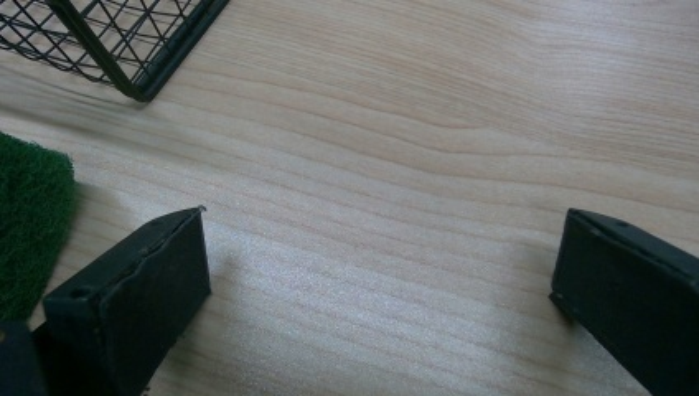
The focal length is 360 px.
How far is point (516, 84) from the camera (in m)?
0.128
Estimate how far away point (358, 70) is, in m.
0.131
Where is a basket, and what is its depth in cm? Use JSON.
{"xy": [119, 42], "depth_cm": 12.9}
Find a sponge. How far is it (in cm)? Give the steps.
Pixel: (37, 182)
Edge pixels: (37, 146), (37, 302)
Size in pixels = 302 - 146 = 156 px
True size ≈ 4.1 cm
Depth = focal length * true size / size in pixels = 360 * 4.1 / 156 = 9.5 cm
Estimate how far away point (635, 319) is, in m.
0.064
